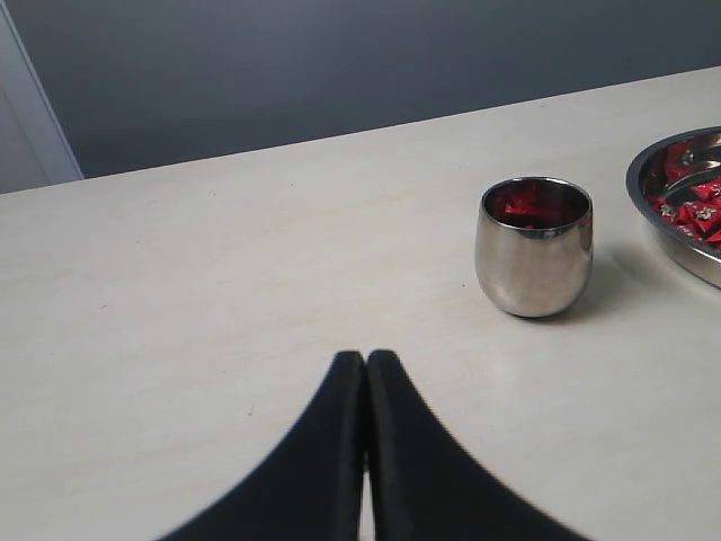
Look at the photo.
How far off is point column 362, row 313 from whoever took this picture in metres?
~0.421 meters

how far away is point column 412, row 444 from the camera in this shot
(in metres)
~0.079 meters

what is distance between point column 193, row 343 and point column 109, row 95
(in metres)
~0.606 meters

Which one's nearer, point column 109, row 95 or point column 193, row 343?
point column 193, row 343

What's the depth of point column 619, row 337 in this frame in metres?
~0.371 meters

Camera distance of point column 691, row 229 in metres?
~0.441 meters

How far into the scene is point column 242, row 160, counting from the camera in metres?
~0.686 meters

